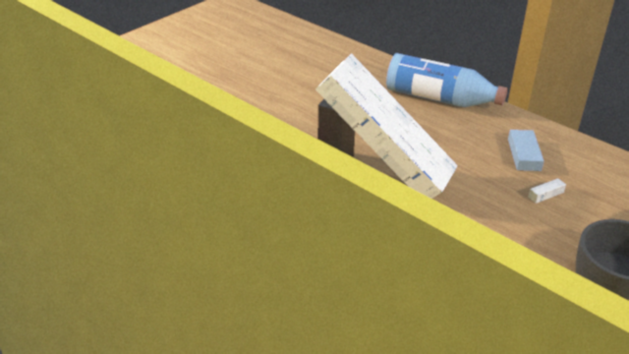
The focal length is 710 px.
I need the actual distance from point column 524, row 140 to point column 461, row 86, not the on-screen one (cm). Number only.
14.1
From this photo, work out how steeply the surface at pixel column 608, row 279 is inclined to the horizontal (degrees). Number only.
88
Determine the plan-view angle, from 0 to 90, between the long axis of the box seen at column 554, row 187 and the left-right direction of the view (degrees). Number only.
28
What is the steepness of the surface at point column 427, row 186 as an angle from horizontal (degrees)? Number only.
90
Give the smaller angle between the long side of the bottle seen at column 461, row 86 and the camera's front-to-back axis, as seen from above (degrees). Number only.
65
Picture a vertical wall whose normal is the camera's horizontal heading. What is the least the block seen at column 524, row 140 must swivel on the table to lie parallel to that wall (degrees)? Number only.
87
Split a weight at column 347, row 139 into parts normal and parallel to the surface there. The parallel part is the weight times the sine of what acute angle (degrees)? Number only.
90
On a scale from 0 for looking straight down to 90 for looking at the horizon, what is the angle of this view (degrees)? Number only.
52
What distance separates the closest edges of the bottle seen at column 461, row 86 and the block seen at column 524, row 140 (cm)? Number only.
6.4
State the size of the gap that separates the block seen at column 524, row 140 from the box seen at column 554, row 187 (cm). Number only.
3.8
